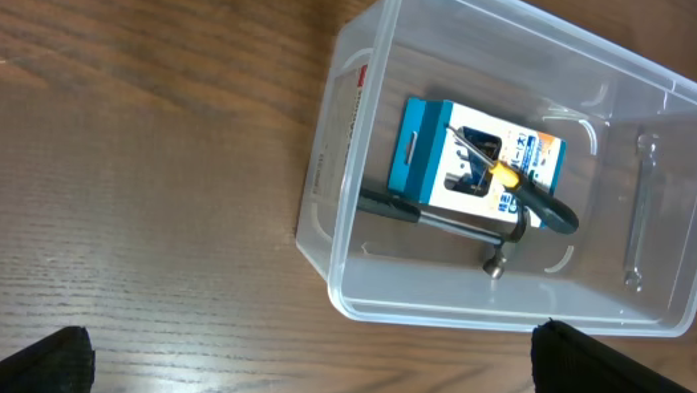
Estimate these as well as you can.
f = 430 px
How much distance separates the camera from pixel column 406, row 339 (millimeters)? 360 millimeters
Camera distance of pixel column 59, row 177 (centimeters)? 24.1 centimeters
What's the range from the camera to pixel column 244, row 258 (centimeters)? 29.4 centimeters
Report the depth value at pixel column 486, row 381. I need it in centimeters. 40.3 centimeters
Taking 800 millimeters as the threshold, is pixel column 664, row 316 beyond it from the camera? no
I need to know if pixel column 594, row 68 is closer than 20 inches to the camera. yes
